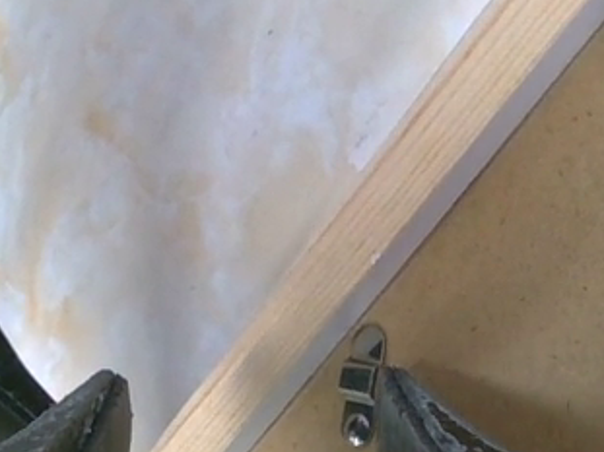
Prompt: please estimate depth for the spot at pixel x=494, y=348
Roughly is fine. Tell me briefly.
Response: Roughly 148 mm.

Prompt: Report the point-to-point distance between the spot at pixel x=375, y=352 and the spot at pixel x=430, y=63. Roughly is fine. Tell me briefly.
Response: Looks like 59 mm.

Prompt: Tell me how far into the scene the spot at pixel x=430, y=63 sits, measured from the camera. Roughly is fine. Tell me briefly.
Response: About 172 mm.

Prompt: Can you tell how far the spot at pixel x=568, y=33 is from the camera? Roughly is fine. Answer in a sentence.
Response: Its depth is about 138 mm.

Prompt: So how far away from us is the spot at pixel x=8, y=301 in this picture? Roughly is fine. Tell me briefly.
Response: Looks like 264 mm.

